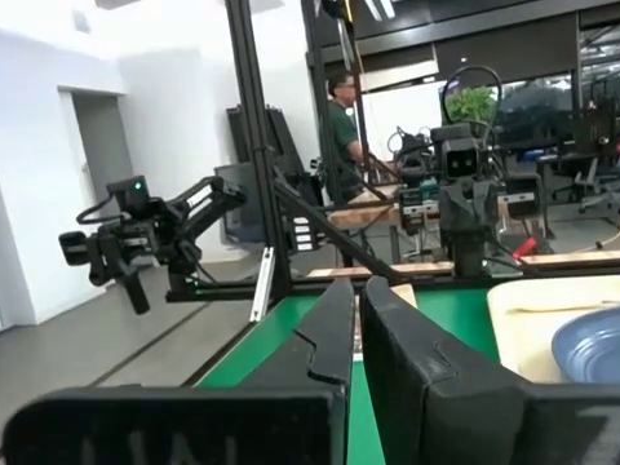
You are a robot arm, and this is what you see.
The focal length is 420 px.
Prompt: How far off is pixel (47,319) from pixel (423,208) (m)? A rough figure will do.
Response: 4.0 m.

Prompt: Please tell me the depth of pixel (423,208) as seen from the camera. In m, please. A rough figure will do.
Response: 0.6 m.

Prompt: What's the length of the vector from pixel (576,447) to pixel (268,270) (m)? A rough figure will do.
Response: 0.8 m.

Prompt: Where along the depth axis is pixel (38,75), counting from the camera (m)? A rough figure will do.
Response: 3.8 m.

Prompt: Please give distance of pixel (40,238) from pixel (106,134). In m, please. A rough figure will do.
Response: 1.3 m.

Prompt: the depth at pixel (40,238) (m)? A rough figure will do.
Response: 3.7 m.

Prompt: Is pixel (576,447) at a shallower depth than pixel (47,319)?
Response: Yes.

Prompt: What distance is pixel (106,134) from the camera at (m)? A rough figure will do.
Response: 4.4 m.

